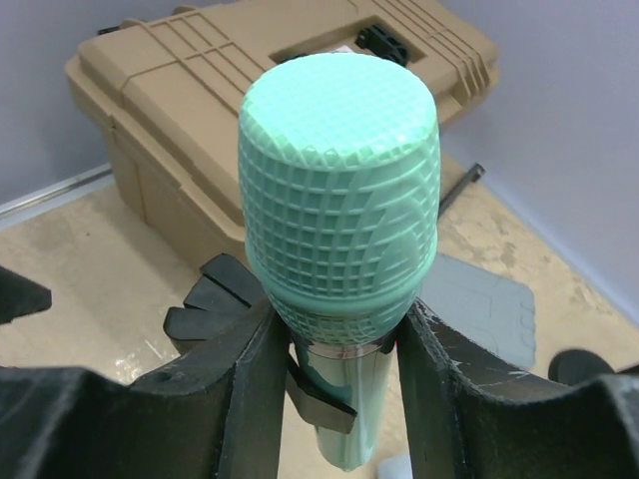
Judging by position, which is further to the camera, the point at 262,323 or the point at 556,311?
the point at 556,311

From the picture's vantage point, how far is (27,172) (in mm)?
530

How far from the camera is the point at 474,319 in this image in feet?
1.650

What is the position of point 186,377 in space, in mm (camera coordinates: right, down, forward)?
(-23, 24, 75)

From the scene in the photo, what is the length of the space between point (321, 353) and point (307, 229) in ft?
0.161

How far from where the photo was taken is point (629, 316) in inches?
24.89

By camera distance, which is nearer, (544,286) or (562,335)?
(562,335)

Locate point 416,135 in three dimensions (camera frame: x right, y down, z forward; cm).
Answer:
(1.7, -1.8, 7.6)

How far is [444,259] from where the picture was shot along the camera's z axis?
1.771 feet

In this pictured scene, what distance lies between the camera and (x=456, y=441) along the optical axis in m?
0.066

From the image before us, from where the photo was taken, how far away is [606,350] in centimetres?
58.5

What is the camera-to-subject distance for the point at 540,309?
23.49 inches

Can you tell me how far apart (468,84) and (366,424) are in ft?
1.454

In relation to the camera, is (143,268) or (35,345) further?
(143,268)

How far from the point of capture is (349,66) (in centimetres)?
8.6

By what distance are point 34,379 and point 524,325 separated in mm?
563

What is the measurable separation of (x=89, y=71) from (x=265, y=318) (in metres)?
0.337

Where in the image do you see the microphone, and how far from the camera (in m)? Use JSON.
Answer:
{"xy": [337, 191], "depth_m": 0.075}
